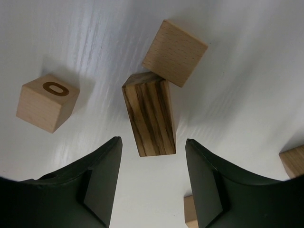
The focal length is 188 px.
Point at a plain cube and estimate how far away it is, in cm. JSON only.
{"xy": [175, 52], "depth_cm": 10.9}
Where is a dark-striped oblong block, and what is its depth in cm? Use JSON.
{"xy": [148, 114], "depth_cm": 12.9}
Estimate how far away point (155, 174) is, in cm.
19.4
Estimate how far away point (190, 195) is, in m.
0.204
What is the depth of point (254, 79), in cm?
14.0
